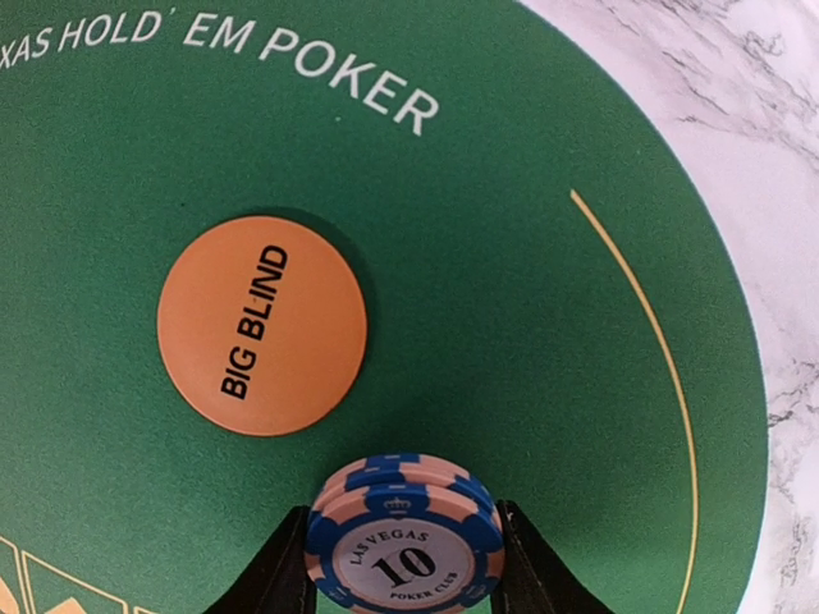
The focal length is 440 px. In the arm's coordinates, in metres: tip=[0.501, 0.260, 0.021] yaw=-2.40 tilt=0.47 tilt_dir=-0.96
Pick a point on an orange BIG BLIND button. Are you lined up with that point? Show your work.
Orange BIG BLIND button: at (261, 325)
Spot straight below the gripper: (404, 527)
Gap right in the image ≈ -0.030 m
Gap up in the image ≈ 0.047 m
Image right, in the arm's axes = (cos(yaw), sin(yaw)) = (cos(-2.40), sin(-2.40)) = (-0.737, -0.675)
Image up, in the arm's axes = (-sin(yaw), cos(yaw)) = (0.675, -0.737)
Move = gap right * image right + gap up * image up = -0.030 * (-0.737, -0.675) + 0.047 * (0.675, -0.737) = (0.054, -0.014) m
Goal = tip + move = (0.501, 0.260) + (0.054, -0.014) = (0.555, 0.246) m
Distance to move = sqrt(0.054^2 + (-0.014)^2) = 0.056 m
Lined up (within 0.02 m)? 0.056 >= 0.02, so no
